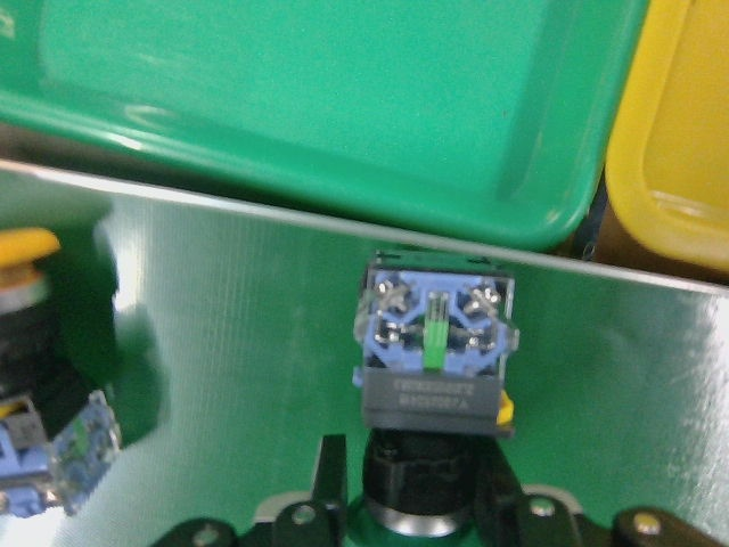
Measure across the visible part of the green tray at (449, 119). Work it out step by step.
Real size ~ 22.4 cm
Opposite edges: (19, 124), (611, 124)
Apparent size = 611 - 19 = 592 px
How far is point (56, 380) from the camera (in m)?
0.15
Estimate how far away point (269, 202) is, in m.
0.21
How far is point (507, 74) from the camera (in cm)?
22.3
